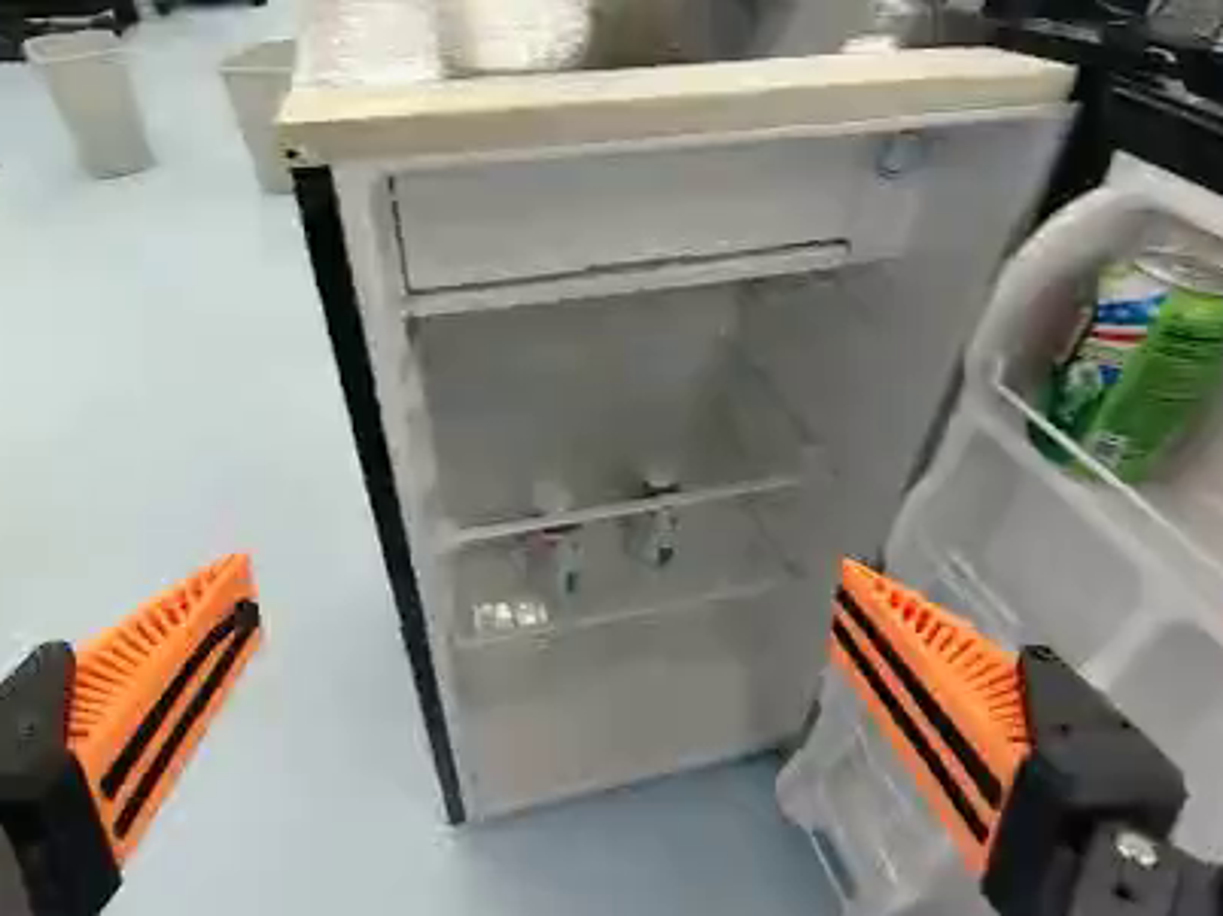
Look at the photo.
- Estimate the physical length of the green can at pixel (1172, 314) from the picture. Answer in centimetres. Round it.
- The maximum extent of the green can at pixel (1172, 314) is roughly 11 cm.
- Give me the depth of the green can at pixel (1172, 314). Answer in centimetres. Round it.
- Looking through the camera, the green can at pixel (1172, 314) is about 33 cm away.
